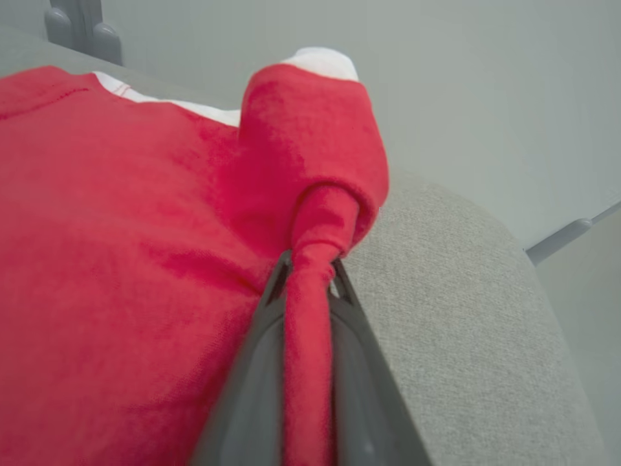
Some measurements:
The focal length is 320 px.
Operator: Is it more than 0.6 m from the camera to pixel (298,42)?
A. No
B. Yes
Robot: A. No
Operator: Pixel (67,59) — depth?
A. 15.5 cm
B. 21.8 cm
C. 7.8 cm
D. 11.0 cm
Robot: B. 21.8 cm
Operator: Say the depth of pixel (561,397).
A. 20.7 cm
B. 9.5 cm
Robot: A. 20.7 cm
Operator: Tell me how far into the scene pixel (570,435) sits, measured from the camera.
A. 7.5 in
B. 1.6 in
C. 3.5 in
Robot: A. 7.5 in
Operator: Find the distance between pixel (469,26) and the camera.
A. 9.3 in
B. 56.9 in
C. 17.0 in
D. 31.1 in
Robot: C. 17.0 in
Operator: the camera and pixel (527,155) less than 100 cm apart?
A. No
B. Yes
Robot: B. Yes
